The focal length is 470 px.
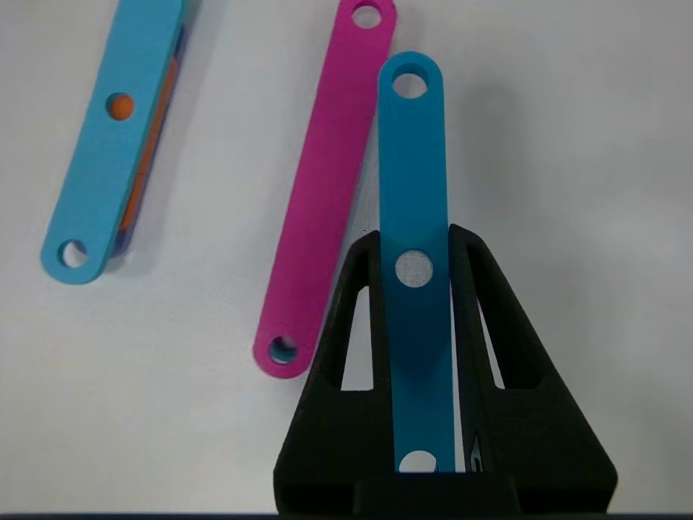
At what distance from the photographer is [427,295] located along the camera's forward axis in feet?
0.41

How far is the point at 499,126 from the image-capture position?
6.42 inches

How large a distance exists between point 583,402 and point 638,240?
0.06 m

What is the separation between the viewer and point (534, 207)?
16.1 centimetres

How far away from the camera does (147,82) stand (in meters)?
0.16

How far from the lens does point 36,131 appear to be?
171 millimetres

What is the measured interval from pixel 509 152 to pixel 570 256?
43 mm

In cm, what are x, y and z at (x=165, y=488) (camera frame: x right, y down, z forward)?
(-6.2, 7.8, 16.4)

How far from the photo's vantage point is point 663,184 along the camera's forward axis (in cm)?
16.0

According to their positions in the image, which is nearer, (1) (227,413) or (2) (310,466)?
(2) (310,466)

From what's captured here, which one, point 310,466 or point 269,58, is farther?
point 269,58

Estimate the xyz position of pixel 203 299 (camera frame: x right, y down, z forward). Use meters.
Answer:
(-0.049, 0.014, 0.167)

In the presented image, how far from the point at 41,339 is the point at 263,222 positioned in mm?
87

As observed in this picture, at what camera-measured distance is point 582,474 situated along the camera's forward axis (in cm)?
6.8

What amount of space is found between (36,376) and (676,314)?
0.737 ft

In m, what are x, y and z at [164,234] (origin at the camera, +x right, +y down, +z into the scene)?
(-0.063, -0.009, 0.169)

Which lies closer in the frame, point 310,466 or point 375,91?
point 310,466

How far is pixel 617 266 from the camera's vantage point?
0.522 ft

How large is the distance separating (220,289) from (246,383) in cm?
3.3

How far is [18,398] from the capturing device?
16.9 centimetres

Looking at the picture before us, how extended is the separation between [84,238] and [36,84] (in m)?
0.06
